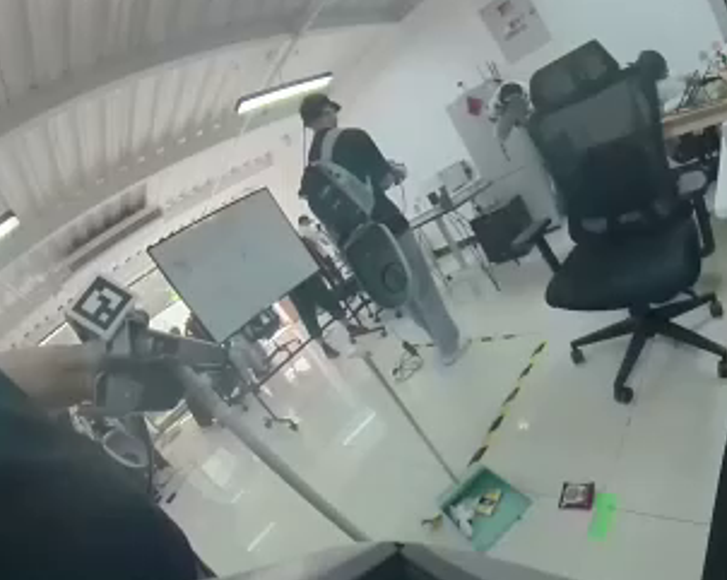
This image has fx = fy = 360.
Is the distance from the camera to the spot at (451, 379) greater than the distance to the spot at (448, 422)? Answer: yes
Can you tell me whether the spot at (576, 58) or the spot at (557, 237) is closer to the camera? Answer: the spot at (576, 58)
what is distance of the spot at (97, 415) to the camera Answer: 0.34 m
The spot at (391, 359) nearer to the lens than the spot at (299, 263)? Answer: yes
